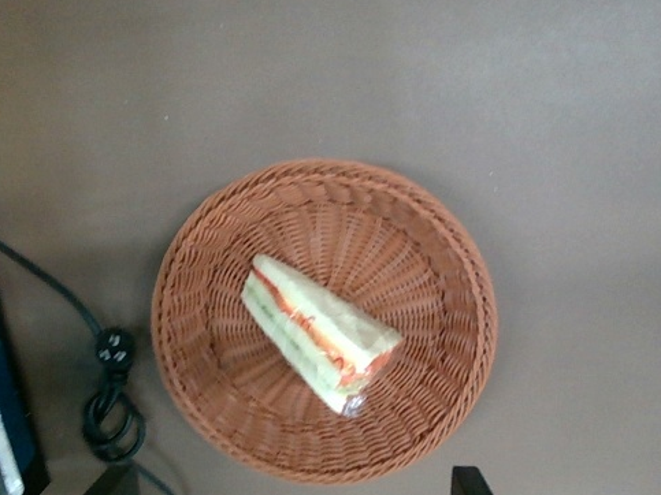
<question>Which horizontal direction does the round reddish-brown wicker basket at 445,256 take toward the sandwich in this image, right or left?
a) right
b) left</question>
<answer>b</answer>
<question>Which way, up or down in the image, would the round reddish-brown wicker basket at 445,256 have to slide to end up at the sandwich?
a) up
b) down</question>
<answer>b</answer>
